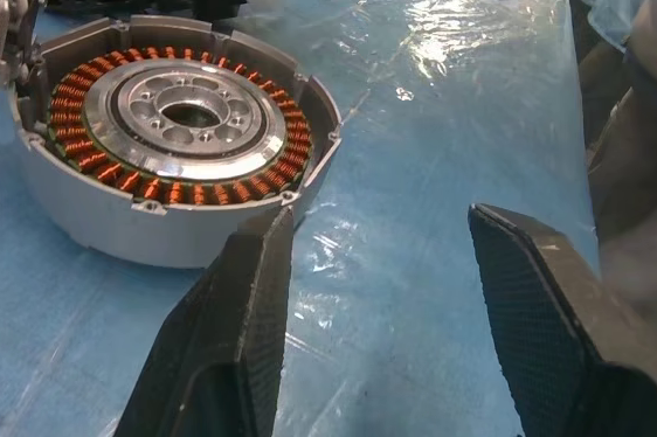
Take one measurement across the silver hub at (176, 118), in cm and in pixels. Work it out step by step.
Physical size ≈ 5.7 cm
Endpoints: (85, 109), (285, 129)
Size in pixels = √((285 − 85)² + (129 − 109)²) = 201 px
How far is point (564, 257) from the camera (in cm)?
7.3
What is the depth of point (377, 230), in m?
0.170
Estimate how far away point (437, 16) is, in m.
0.349
